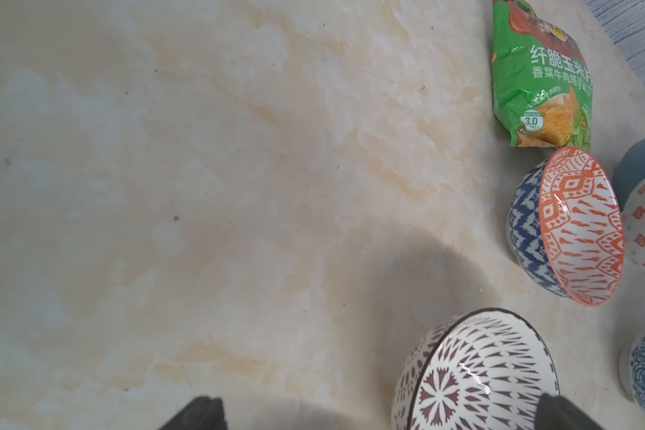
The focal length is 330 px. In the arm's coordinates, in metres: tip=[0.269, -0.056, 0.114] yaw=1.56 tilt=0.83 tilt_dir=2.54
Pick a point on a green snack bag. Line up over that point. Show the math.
Green snack bag: at (541, 73)
Going straight down, the gripper lands at: (266, 343)
Gap right in the picture ~ 0.209 m
Gap up in the picture ~ 0.192 m
Picture right, in the arm's axes = (cos(yaw), sin(yaw)) = (cos(1.56), sin(1.56)) = (0.011, 1.000)
Picture up, in the arm's axes = (-sin(yaw), cos(yaw)) = (-1.000, 0.011)
Move = gap right * picture right + gap up * picture up = 0.209 * (0.011, 1.000) + 0.192 * (-1.000, 0.011) = (-0.190, 0.211) m
New position = tip + move = (0.269, -0.056) + (-0.190, 0.211) = (0.079, 0.155) m
Distance to move = sqrt((-0.190)**2 + 0.211**2) = 0.284 m
Lined up to begin with (within 0.02 m)? 0.284 >= 0.02, so no
